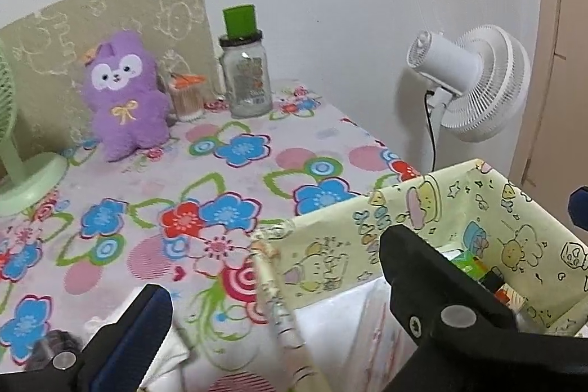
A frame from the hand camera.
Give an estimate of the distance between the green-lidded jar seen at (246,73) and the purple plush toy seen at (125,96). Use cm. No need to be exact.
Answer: 20
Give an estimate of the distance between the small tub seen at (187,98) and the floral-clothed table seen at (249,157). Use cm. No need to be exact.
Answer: 20
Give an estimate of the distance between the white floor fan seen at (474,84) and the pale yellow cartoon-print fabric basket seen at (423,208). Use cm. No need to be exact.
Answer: 56
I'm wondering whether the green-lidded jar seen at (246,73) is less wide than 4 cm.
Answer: No
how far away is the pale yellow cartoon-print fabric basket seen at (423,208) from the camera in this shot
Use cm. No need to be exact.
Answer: 25
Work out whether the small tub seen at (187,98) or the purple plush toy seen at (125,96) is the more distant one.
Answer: small tub
